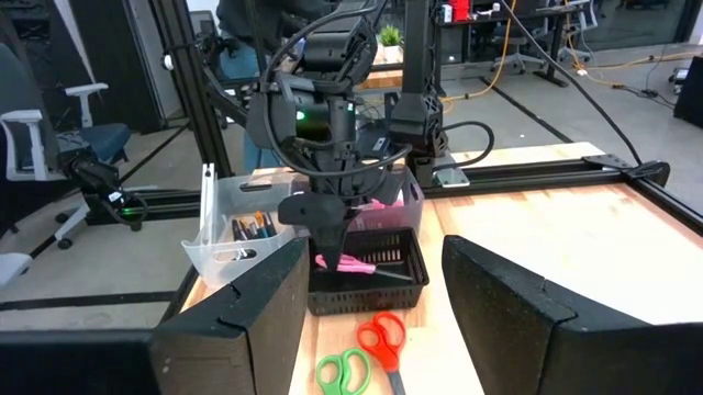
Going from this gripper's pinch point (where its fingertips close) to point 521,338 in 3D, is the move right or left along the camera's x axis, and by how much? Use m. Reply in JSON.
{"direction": "right", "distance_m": 0.022}

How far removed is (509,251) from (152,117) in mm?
4064

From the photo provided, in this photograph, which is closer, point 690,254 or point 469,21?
point 690,254

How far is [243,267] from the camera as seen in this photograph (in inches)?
18.96

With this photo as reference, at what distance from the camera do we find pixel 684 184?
1960mm

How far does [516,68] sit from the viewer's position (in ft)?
14.31

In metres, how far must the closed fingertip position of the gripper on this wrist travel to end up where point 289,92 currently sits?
0.26

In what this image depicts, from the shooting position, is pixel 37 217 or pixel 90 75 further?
pixel 90 75

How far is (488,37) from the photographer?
4299mm

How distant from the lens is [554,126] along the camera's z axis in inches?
110.70

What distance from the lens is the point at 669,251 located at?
47.7cm

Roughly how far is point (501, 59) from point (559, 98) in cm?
101.6

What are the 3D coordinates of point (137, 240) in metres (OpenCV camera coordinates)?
(-1.294, 0.283, 2.173)

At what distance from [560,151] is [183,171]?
9.336 ft

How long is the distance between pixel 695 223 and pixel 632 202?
84 millimetres

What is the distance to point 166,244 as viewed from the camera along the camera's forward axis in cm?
210.7

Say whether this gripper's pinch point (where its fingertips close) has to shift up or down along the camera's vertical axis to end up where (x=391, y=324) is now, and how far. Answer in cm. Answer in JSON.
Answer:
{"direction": "down", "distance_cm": 13.4}

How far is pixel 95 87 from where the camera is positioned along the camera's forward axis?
2.41 meters

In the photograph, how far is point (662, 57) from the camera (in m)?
4.03

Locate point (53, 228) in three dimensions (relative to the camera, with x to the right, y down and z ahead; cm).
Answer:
(-200.4, 23.2, 239.5)

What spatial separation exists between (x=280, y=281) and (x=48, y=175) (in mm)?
2593

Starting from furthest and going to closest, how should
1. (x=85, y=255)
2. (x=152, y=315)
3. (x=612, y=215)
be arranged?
(x=85, y=255) > (x=152, y=315) > (x=612, y=215)

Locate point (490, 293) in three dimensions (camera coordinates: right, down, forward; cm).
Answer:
(3.1, 2.1, 7.7)

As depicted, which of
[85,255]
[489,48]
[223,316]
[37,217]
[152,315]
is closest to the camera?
[223,316]

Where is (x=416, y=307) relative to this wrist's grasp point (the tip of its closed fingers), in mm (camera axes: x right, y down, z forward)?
(72, 121, 330)

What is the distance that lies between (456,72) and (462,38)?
409 mm

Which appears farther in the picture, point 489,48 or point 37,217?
point 489,48
